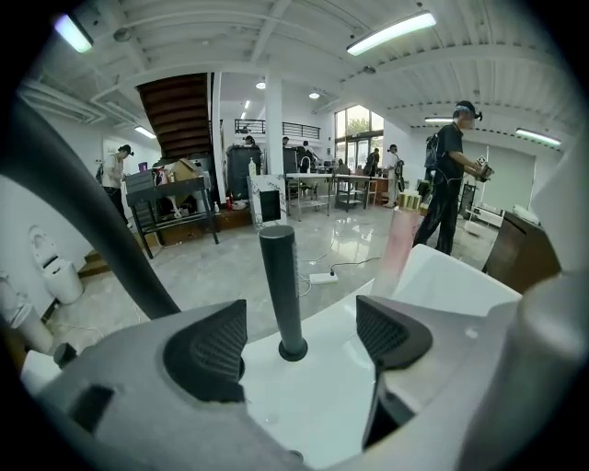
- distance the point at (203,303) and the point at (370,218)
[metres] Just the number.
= 2.79
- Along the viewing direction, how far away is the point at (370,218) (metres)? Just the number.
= 2.51
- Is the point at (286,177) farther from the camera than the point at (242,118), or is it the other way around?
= point at (242,118)
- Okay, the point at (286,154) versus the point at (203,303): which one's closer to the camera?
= point at (203,303)
